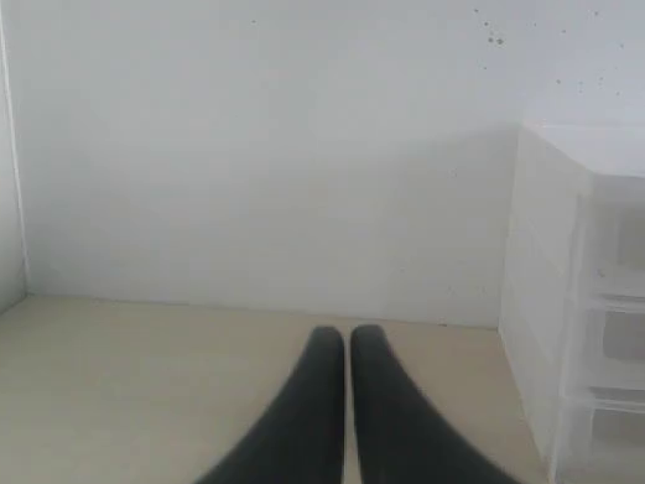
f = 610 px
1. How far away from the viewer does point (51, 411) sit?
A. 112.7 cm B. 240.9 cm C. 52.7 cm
C. 52.7 cm
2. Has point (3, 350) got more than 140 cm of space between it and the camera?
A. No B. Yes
A. No
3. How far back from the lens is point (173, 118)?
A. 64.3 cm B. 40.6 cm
A. 64.3 cm
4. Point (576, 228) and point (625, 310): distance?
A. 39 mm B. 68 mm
B. 68 mm
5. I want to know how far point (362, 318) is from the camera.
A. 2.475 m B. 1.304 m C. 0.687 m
C. 0.687 m
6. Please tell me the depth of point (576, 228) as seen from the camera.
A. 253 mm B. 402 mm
B. 402 mm
